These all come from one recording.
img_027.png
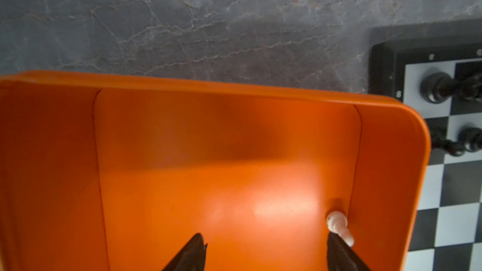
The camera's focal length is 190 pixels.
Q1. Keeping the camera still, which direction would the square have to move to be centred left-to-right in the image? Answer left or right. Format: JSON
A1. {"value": "left"}

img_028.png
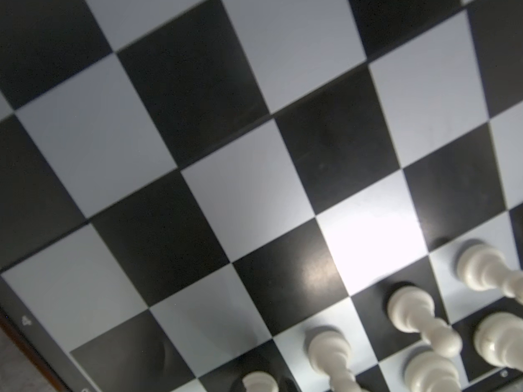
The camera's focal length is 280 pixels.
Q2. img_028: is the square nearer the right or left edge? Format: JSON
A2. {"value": "left"}

